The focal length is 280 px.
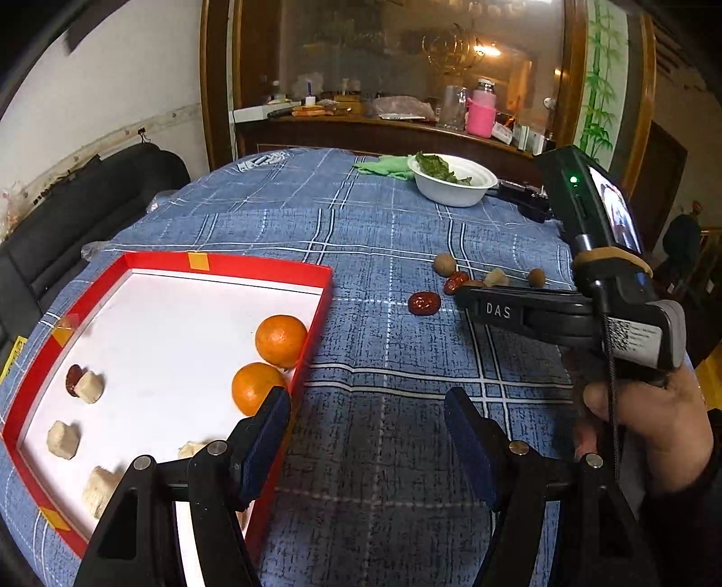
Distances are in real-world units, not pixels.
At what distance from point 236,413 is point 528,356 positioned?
0.713 feet

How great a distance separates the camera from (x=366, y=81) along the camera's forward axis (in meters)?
0.741

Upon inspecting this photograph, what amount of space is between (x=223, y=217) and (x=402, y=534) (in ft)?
1.215

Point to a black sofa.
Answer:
[68,217]

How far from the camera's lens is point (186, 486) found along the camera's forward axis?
0.194 ft

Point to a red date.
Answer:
[72,379]

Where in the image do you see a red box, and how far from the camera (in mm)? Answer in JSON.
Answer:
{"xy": [316, 316], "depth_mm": 177}

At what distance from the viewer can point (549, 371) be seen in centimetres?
18.5

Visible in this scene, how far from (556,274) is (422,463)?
0.967ft

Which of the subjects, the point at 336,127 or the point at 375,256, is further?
the point at 336,127

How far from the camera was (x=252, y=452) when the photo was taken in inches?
2.86

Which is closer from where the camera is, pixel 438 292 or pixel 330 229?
pixel 438 292

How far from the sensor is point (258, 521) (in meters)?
0.099

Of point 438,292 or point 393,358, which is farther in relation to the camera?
point 438,292

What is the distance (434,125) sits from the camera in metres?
0.659

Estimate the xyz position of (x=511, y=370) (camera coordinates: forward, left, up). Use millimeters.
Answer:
(186, -112, -37)

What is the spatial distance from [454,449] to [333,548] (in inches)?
3.47

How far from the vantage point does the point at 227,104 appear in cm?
93.2

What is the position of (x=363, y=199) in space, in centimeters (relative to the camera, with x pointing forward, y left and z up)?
(38.5, -0.1, 18.0)

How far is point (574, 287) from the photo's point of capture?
10.57 inches
